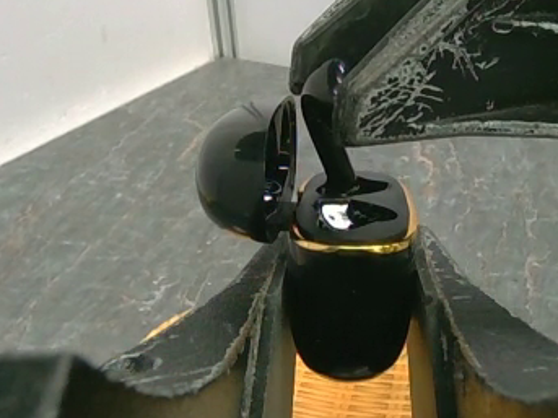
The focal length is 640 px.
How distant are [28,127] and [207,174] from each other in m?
0.73

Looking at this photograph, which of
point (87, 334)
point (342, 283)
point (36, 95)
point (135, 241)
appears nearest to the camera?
point (342, 283)

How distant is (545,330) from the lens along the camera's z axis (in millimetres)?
434

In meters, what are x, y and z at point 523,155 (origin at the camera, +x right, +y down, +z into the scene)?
(0.259, -0.056, 0.649)

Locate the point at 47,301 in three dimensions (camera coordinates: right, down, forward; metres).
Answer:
(-0.174, 0.070, 0.518)

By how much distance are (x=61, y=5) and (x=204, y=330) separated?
30.06 inches

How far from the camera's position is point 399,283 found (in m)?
0.11

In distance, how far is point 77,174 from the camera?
687 millimetres

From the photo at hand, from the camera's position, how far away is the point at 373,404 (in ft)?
1.25

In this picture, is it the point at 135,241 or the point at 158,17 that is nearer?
the point at 135,241

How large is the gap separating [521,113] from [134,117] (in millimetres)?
710

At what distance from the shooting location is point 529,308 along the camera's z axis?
0.46 meters

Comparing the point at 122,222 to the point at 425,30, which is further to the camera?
the point at 122,222

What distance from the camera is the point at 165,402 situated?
0.143 ft

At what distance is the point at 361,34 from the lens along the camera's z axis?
132mm

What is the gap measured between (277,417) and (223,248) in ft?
1.52

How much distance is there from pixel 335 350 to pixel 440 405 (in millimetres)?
36

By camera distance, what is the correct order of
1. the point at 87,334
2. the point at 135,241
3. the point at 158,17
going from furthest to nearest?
1. the point at 158,17
2. the point at 135,241
3. the point at 87,334

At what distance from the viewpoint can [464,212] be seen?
56.8cm

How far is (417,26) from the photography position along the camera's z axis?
116 mm

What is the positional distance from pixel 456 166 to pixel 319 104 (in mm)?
544

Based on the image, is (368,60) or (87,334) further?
(87,334)

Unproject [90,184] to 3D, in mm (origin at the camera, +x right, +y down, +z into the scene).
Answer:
(-186, -26, 668)
